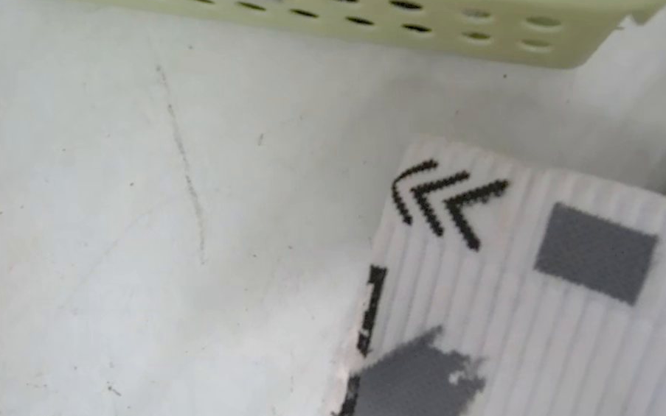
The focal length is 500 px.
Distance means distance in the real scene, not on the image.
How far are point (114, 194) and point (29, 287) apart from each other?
46mm

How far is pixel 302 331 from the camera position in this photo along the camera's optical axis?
0.521 feet

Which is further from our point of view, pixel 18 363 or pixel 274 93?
pixel 18 363

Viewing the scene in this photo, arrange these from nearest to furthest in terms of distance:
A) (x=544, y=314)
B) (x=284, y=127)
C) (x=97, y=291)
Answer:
(x=544, y=314) → (x=284, y=127) → (x=97, y=291)

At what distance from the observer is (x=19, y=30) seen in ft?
0.637

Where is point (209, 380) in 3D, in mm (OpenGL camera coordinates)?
(-40, -54, -169)

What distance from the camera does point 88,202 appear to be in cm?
18.5

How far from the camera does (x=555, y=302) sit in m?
0.097

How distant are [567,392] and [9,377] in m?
0.192

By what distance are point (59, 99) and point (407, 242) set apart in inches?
5.43

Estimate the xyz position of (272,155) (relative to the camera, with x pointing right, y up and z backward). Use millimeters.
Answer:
(-18, 15, -164)

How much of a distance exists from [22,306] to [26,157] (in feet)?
0.160

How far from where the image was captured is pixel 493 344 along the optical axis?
10.1cm

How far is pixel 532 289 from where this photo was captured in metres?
0.099

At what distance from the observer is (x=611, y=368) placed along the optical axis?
0.091m

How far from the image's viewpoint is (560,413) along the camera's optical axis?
0.094m

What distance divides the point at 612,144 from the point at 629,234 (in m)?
0.047

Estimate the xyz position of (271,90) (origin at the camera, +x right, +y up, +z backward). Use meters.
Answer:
(-0.018, 0.033, -0.164)

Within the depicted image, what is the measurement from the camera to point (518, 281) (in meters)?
0.100

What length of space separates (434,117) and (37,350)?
158mm

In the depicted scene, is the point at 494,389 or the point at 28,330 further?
the point at 28,330

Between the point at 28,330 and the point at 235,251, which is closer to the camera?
the point at 235,251

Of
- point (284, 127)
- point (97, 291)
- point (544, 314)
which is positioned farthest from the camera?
point (97, 291)
